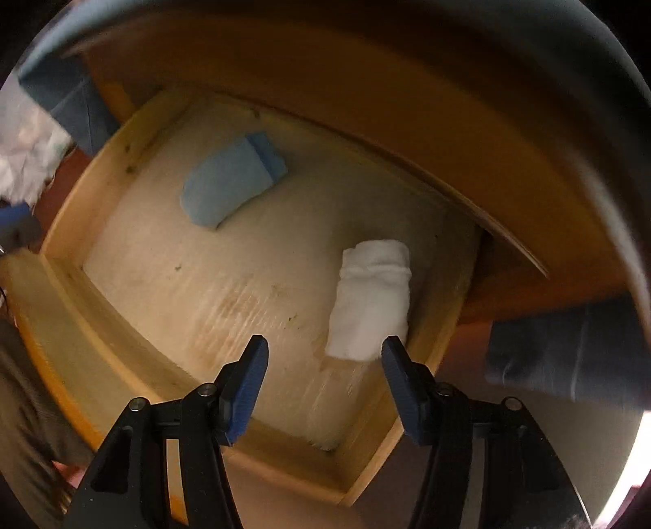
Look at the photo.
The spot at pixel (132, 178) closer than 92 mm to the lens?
No
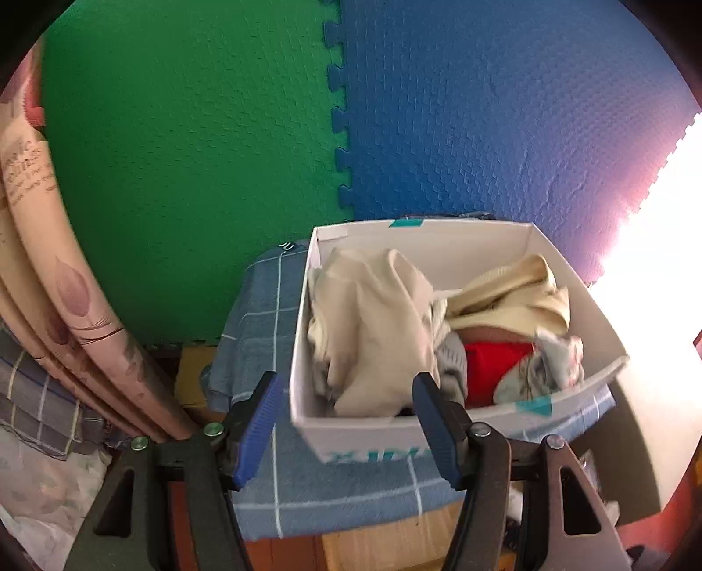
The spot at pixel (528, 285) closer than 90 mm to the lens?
No
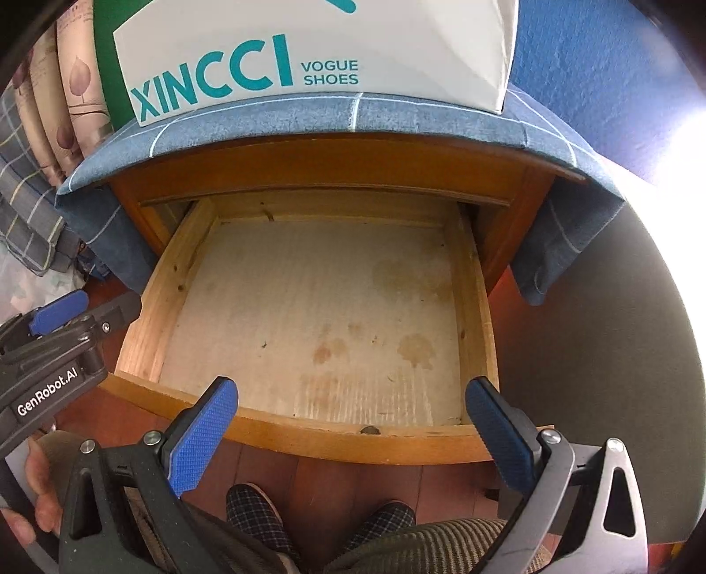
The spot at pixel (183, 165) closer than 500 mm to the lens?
Yes
